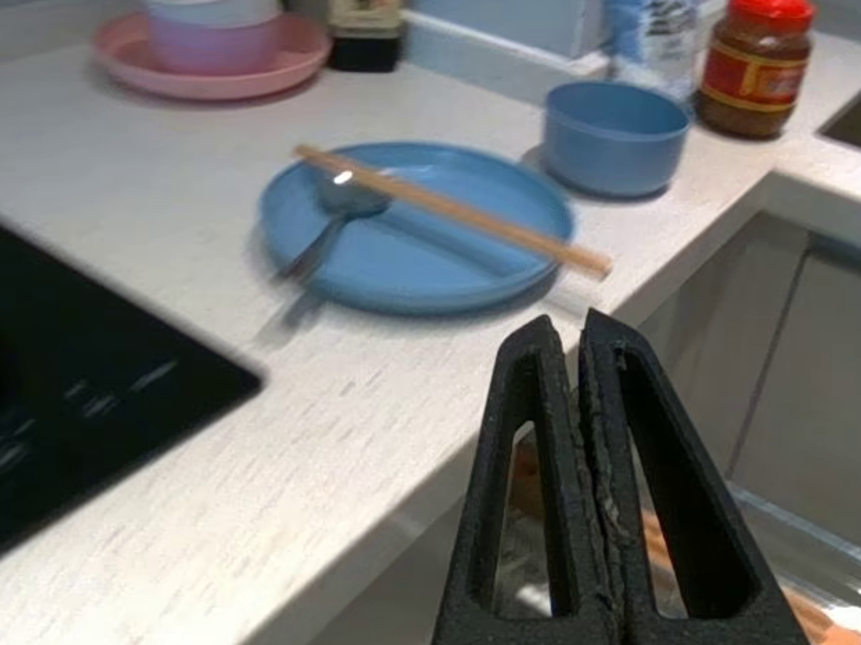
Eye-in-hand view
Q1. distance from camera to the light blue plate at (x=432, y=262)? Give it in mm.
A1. about 573 millimetres

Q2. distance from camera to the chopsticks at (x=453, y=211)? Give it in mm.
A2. about 569 millimetres

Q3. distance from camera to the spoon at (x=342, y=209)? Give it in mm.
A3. about 600 millimetres

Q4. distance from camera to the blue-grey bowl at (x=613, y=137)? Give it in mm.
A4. about 638 millimetres

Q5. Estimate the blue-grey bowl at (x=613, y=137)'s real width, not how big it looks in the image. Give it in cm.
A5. about 10.4 centimetres

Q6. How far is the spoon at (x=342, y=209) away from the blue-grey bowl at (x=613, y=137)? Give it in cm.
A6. about 19.9 centimetres

